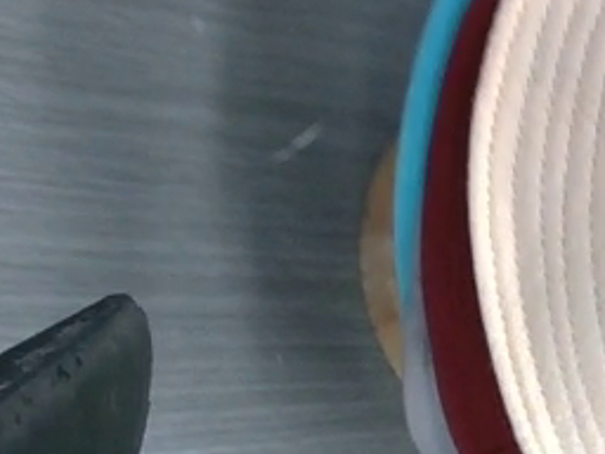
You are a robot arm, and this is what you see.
**Question:** camera to pixel column 277, row 263 distance pls
Options: 37.7 cm | 25.2 cm | 56.3 cm | 84.2 cm
**Answer:** 37.7 cm

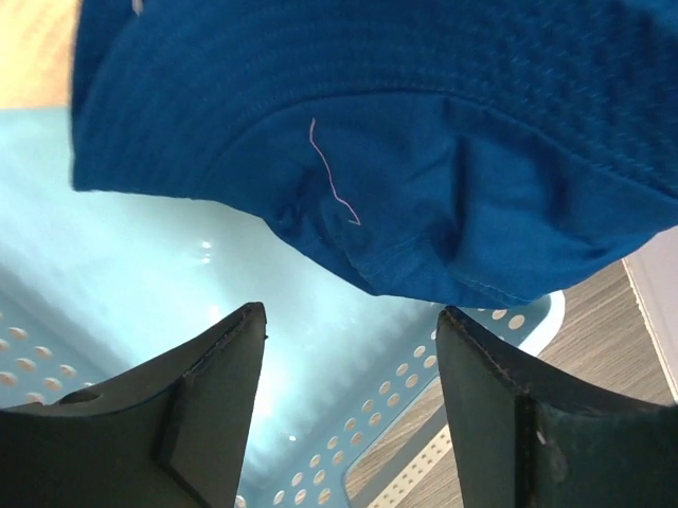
**Question:** camera to pixel column 456, row 106 distance pls
Options: 14.6 cm | 7.1 cm
**Answer:** 14.6 cm

